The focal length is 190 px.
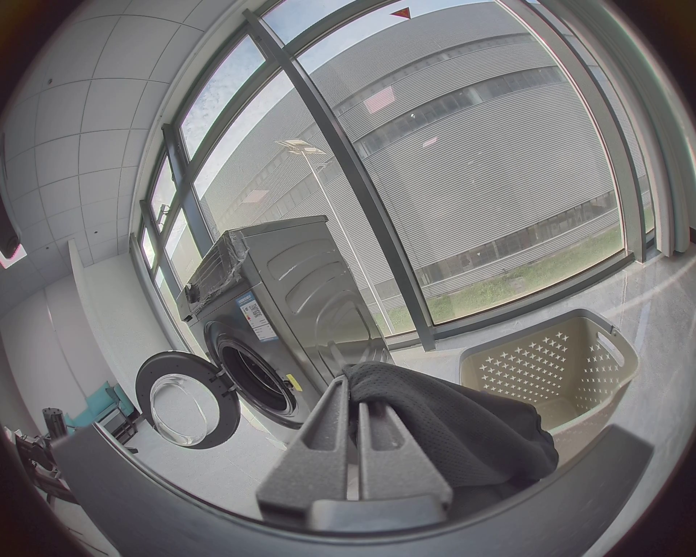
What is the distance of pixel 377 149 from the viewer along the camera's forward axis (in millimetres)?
852

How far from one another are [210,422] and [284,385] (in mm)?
438

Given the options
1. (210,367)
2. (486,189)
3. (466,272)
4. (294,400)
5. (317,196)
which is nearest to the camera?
(294,400)

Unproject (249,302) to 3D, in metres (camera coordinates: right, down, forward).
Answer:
(-0.199, 0.049, 0.352)

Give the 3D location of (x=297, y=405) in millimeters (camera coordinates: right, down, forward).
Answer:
(-143, 365, 466)

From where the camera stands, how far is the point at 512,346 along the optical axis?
36.0 cm

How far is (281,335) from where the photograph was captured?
358mm

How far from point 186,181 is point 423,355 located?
2.554 meters

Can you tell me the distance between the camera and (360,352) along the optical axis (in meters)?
0.559

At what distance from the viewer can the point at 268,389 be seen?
0.646 metres

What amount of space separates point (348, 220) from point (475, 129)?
0.820m

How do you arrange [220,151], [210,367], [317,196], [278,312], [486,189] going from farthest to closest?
[220,151], [317,196], [486,189], [210,367], [278,312]

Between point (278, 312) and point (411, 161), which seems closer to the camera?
point (278, 312)

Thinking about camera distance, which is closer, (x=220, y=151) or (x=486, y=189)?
(x=486, y=189)

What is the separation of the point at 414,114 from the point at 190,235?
2.262m

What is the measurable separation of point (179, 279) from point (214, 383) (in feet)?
8.423

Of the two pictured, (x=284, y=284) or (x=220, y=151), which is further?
(x=220, y=151)

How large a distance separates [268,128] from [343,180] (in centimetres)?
69.6

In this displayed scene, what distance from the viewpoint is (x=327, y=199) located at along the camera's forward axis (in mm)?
1021

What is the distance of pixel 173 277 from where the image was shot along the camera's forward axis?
2198 millimetres

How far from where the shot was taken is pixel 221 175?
128.2 cm

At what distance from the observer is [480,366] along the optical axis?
39.8 cm

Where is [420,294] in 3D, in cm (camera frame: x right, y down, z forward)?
(39.4, 9.0, 98.3)
